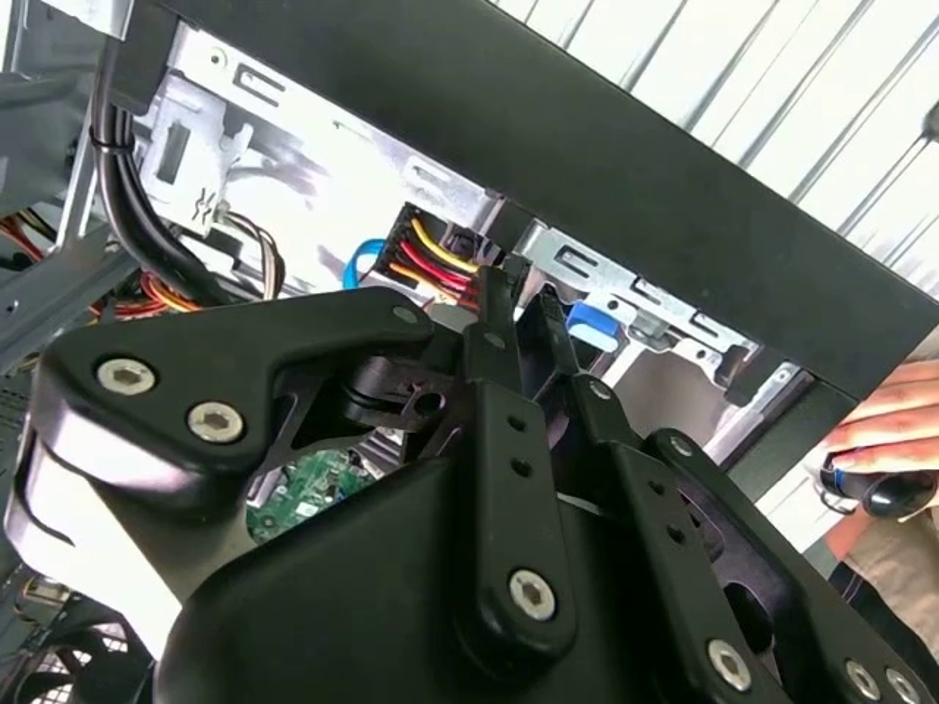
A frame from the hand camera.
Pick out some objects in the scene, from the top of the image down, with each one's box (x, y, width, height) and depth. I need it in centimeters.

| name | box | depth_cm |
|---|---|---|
| black cable bundle | [91, 40, 139, 267] | 19.3 |
| green circuit board | [246, 450, 128, 94] | 39.7 |
| black computer fan | [6, 604, 147, 100] | 34.9 |

